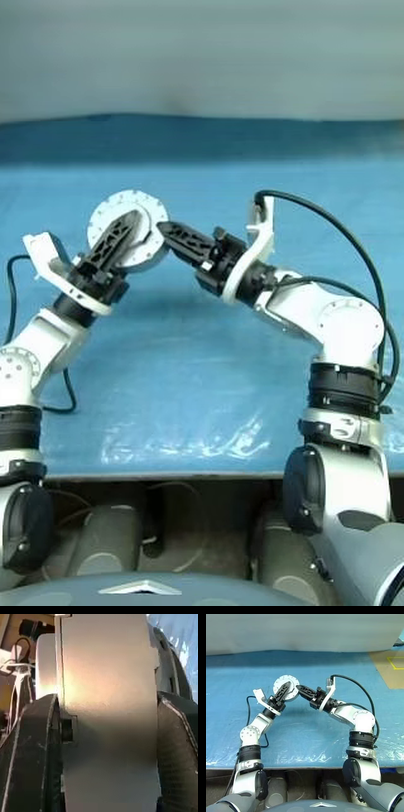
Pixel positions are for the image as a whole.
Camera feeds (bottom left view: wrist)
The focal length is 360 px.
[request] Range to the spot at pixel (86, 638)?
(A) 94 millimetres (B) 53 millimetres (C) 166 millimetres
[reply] A
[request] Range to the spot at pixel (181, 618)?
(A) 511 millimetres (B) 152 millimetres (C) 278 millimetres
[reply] A
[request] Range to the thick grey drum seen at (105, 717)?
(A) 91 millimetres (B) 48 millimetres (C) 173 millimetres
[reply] A
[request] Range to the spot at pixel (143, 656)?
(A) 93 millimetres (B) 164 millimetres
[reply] A
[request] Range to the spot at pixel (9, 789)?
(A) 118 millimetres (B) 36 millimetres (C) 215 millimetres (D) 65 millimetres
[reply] D
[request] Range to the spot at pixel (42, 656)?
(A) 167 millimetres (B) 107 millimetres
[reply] B
